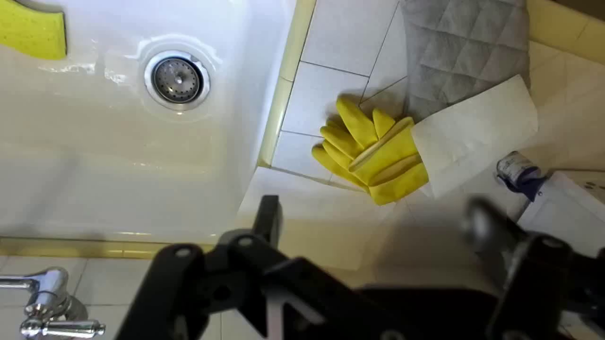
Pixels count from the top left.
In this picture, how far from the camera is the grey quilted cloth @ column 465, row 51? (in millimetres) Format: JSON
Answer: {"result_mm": 475}
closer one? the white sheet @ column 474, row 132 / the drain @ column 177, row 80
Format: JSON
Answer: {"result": "white sheet"}
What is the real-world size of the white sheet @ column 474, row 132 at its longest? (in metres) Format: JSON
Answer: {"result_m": 0.187}
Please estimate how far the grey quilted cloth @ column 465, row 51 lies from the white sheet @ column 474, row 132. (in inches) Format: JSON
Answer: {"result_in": 4.9}
